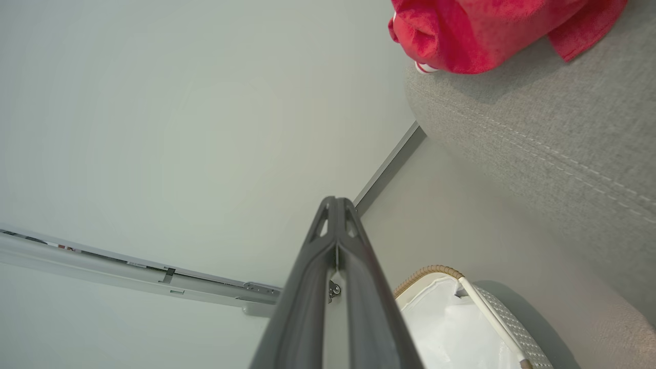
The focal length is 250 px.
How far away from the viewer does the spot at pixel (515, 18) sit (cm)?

13.4 cm

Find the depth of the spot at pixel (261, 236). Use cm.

80.5 cm

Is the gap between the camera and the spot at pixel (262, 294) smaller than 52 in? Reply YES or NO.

YES

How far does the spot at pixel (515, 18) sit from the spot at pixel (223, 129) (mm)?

597 mm

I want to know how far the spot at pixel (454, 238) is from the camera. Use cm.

54.8 cm

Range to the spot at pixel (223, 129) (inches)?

24.0 in

